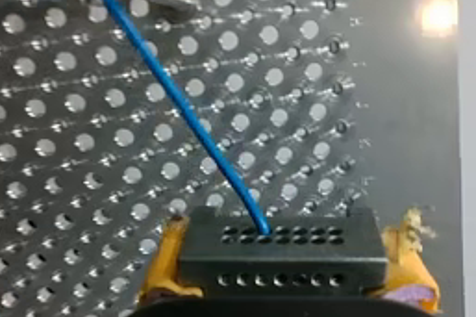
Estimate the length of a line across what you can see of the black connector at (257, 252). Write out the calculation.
Physical size ≈ 4.2 cm
Opposite edges: (180, 251), (384, 254)
Size in pixels = √((384 - 180)² + (254 - 251)²) = 204 px
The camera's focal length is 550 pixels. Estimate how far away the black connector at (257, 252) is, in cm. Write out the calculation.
Distance from the camera = focal length · physical size / size in pixels = 550 · 4.2 / 204 = 11.3 cm
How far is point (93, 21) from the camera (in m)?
0.268
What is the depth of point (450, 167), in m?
0.298
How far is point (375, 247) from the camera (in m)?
0.115
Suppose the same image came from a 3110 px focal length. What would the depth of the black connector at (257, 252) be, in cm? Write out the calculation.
Distance from the camera = focal length · physical size / size in pixels = 3110 · 4.2 / 204 = 64.0 cm
